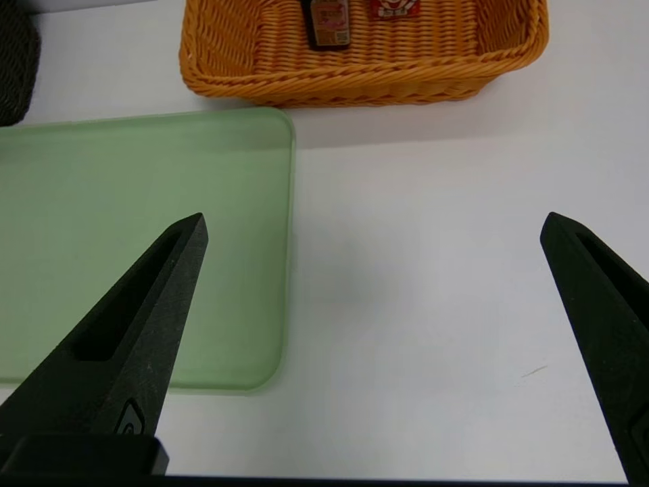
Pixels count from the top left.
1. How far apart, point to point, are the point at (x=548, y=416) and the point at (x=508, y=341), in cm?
approximately 6.0 centimeters
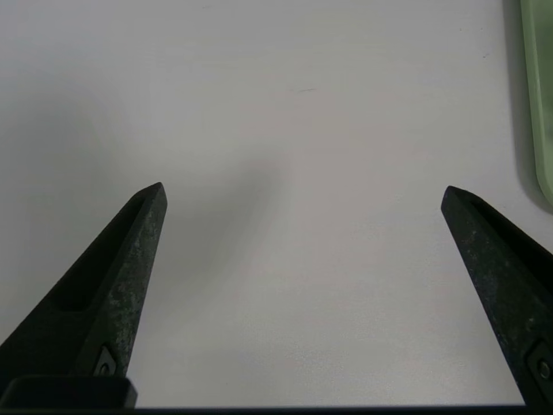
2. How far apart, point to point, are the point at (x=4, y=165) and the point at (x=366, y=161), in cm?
approximately 23.7 centimeters
